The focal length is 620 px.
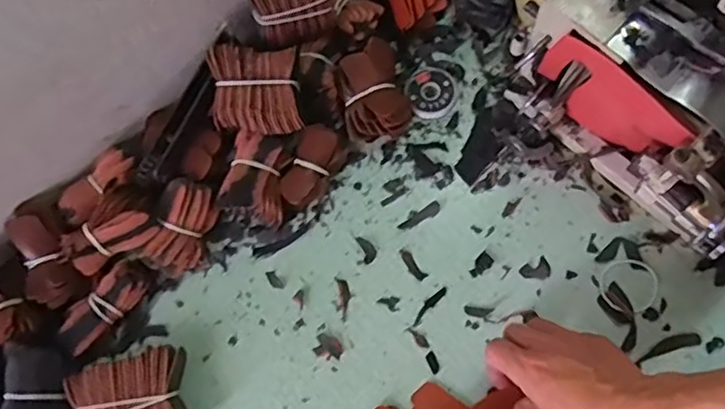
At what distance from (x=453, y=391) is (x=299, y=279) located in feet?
0.547

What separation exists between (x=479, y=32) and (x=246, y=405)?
408mm

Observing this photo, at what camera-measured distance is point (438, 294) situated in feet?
1.789

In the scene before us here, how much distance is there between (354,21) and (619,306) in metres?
0.353

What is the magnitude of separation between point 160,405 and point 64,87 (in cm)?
25.7

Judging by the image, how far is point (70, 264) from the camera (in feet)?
1.772

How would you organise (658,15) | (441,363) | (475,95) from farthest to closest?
(475,95)
(441,363)
(658,15)

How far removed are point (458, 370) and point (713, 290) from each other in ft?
0.782

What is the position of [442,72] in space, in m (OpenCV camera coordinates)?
(0.078, -0.127, 0.588)

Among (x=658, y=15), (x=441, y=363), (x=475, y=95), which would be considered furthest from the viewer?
(x=475, y=95)

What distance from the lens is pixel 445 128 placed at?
1.914 feet

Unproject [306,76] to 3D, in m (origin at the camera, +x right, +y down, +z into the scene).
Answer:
(-0.048, -0.113, 0.552)

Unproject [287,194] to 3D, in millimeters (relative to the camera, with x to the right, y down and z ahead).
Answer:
(-65, -9, 557)

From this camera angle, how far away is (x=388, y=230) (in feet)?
1.853

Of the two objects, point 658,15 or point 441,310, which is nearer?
point 658,15

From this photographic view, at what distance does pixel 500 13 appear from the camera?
57.3 cm

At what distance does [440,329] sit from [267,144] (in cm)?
22.3

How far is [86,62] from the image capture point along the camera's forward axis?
0.478 meters

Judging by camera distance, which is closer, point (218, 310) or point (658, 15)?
point (658, 15)

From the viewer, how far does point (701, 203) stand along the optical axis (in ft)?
1.495

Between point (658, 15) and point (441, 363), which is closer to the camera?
point (658, 15)

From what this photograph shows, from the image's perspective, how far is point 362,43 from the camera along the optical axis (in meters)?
0.585

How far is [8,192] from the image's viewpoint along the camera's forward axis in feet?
1.729
